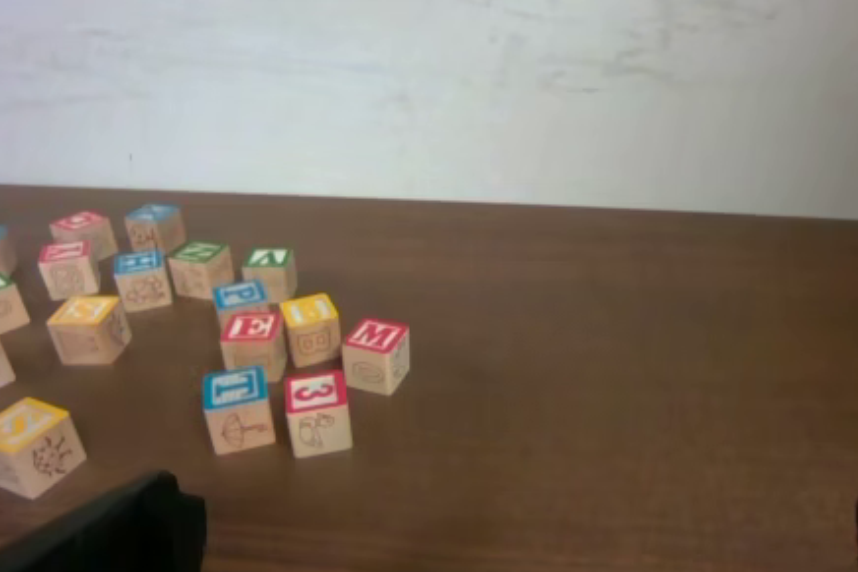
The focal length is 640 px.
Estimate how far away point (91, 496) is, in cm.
30.2
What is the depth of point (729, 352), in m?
0.428
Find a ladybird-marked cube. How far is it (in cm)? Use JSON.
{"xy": [24, 445], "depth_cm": 29.1}
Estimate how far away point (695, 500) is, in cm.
31.5
